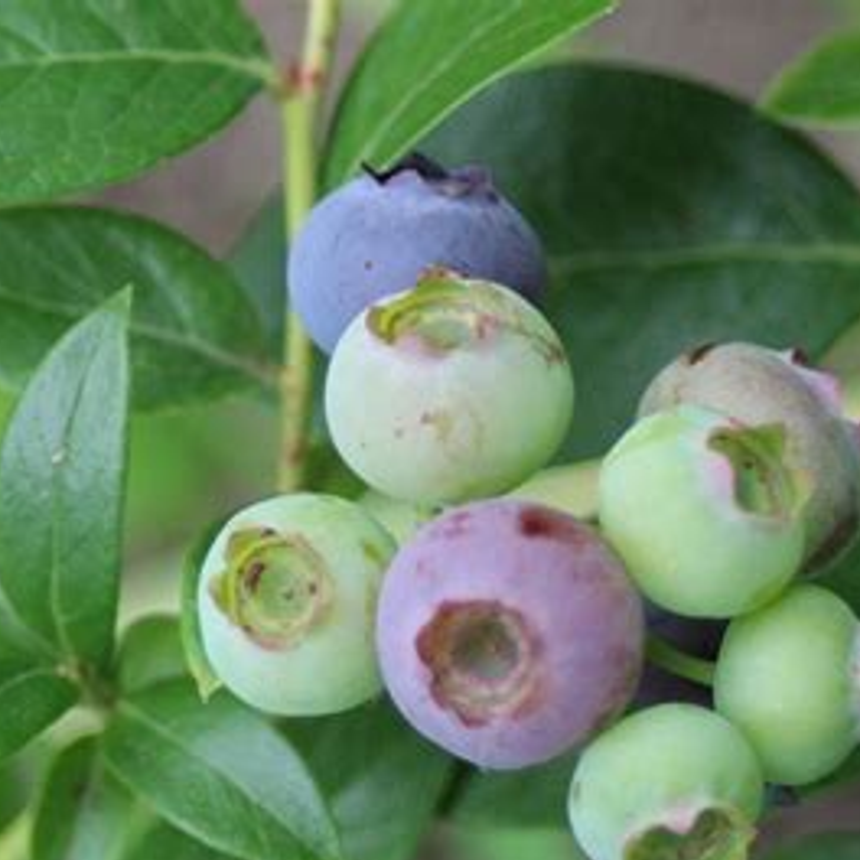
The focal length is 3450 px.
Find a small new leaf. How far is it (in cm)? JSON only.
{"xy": [70, 490], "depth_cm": 19.3}
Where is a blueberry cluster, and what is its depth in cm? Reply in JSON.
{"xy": [548, 574], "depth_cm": 15.9}
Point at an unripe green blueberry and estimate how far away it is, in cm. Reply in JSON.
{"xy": [447, 392], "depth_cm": 16.5}
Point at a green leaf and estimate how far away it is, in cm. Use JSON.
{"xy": [669, 226], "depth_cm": 22.2}
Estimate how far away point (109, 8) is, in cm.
20.5
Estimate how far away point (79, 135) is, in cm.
20.2
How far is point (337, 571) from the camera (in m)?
0.167
